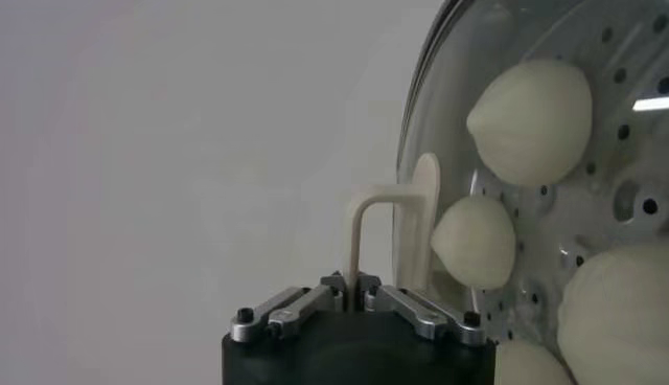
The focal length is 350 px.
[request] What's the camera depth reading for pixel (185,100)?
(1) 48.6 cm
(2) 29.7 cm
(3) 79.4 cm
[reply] 1
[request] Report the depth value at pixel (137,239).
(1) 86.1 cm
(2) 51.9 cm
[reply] 2
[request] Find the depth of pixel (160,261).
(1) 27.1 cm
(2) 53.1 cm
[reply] 2
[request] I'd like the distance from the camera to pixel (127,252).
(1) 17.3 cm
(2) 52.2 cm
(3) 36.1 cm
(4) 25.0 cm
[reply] 2
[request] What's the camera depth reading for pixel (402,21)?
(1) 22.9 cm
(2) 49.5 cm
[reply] 2
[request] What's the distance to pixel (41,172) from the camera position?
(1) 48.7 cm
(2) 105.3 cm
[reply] 1
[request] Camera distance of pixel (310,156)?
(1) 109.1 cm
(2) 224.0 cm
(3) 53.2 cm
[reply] 3
